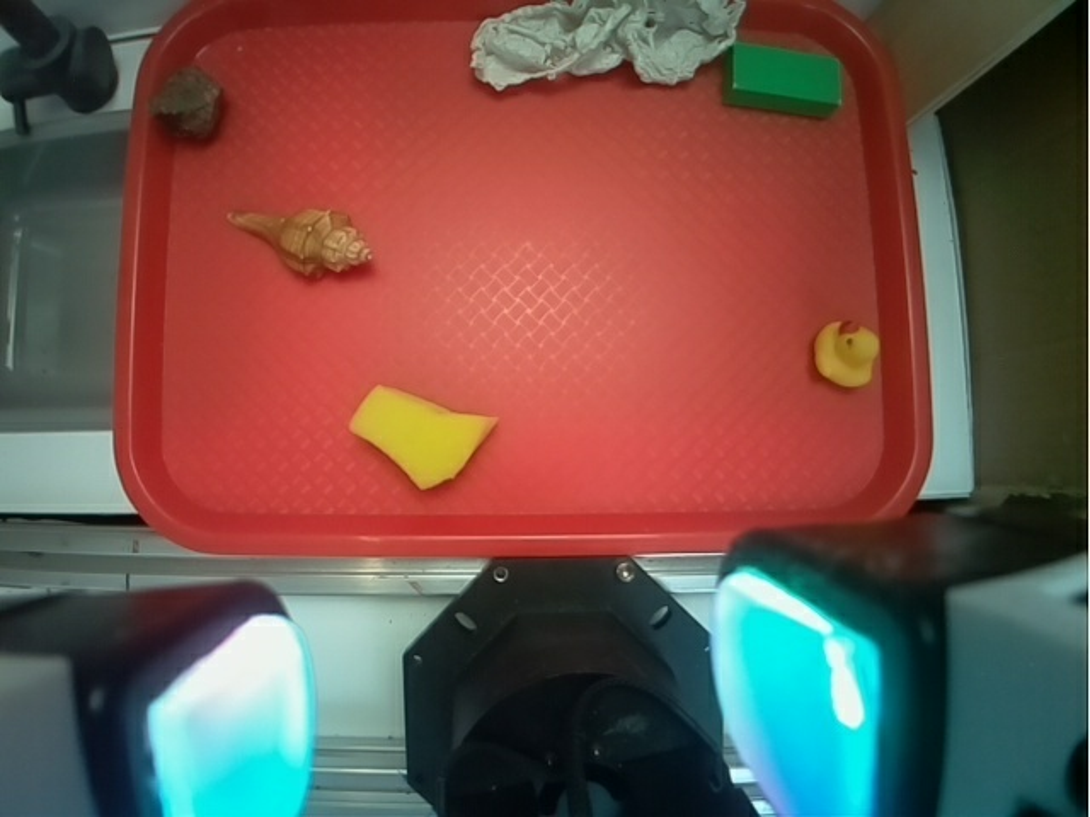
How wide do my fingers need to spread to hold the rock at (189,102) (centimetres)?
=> Approx. 3.3 cm
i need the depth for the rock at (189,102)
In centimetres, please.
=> Approx. 26.8 cm
